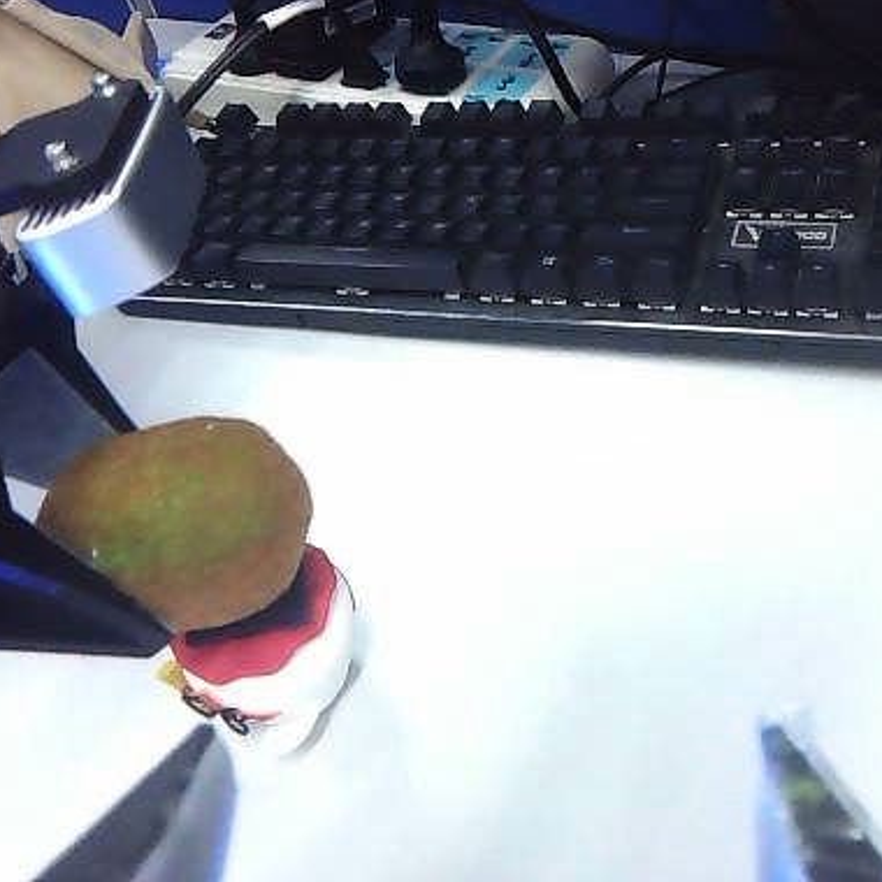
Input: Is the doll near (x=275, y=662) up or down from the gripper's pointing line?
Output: down
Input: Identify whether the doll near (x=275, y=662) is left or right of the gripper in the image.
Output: left
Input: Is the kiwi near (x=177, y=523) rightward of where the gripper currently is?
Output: No
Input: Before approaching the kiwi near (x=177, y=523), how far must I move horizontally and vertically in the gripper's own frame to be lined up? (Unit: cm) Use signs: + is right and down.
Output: -10.0, 10.5
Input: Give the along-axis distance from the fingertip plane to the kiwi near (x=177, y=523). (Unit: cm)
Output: 14.1
